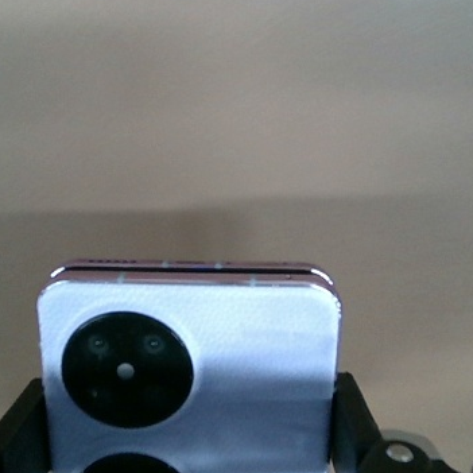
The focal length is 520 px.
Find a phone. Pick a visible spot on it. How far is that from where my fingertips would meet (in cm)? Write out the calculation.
Where the fingertips would meet: at (192, 390), depth ≈ 16.4 cm
Phone: at (192, 369), depth ≈ 12.6 cm
Forward = object depth − fingertip depth = 12.6 − 16.4 = -3.8 cm
Right of the fingertips ≈ 0.2 cm
Down from the fingertips ≈ -1.9 cm
Distance = √(forward² + right² + down²) = √((-3.8)² + 0.2² + (-1.9)²) = 4.3 cm
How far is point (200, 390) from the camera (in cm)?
12.9
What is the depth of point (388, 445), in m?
0.111
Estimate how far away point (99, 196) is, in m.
0.196
